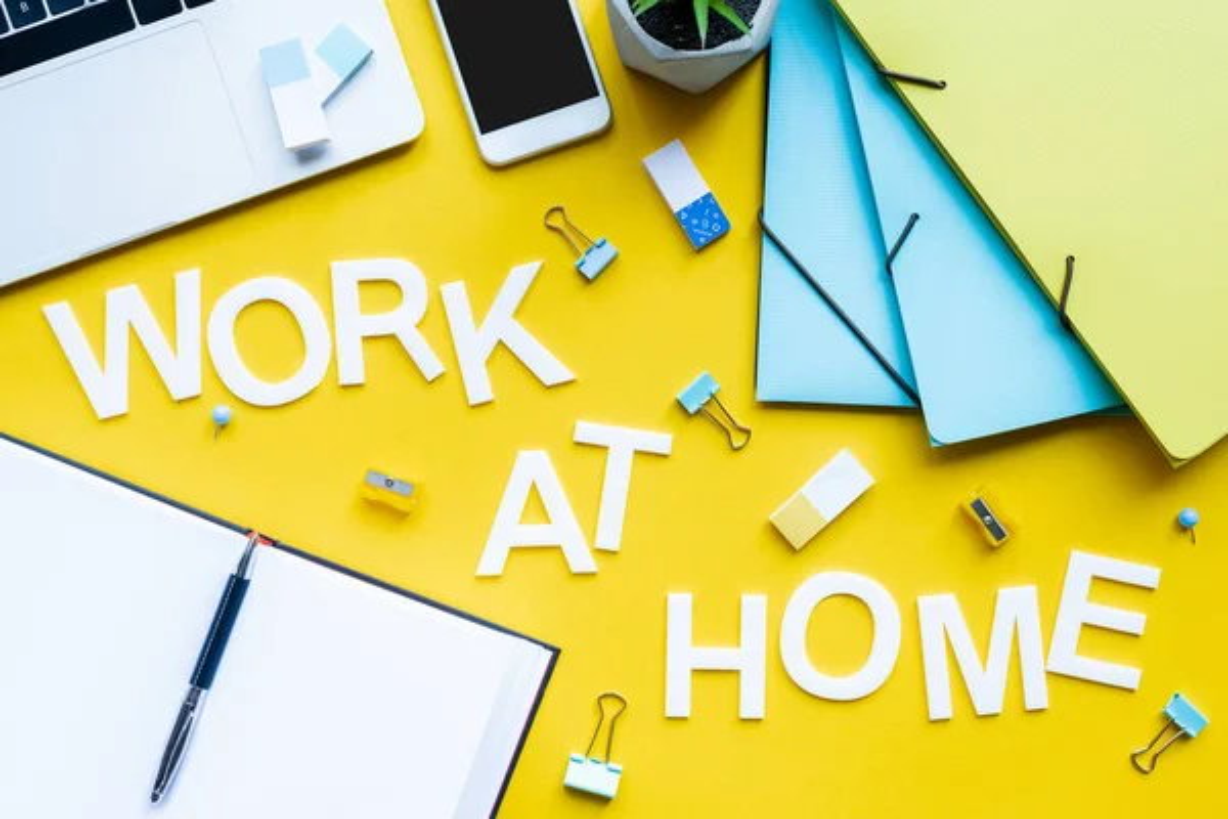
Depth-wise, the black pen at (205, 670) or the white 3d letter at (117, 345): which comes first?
The black pen.
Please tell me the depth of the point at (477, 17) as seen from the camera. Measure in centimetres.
Around 86.5 centimetres.
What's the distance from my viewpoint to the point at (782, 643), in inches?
Around 34.9 inches.
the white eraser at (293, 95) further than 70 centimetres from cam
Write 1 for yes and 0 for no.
1
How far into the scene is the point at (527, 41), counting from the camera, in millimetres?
Around 864 millimetres.
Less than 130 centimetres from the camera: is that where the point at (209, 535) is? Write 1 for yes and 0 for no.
1
